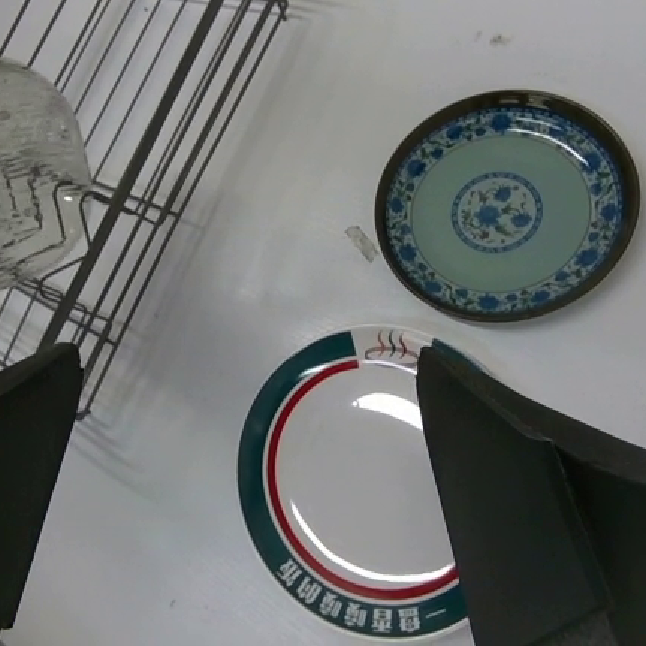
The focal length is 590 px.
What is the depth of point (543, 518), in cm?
8.0
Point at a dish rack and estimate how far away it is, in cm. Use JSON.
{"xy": [154, 41], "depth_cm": 54.0}
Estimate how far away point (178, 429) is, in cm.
42.6
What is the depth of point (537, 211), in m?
0.358
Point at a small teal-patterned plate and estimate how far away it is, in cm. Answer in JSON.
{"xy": [506, 205], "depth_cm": 36.7}
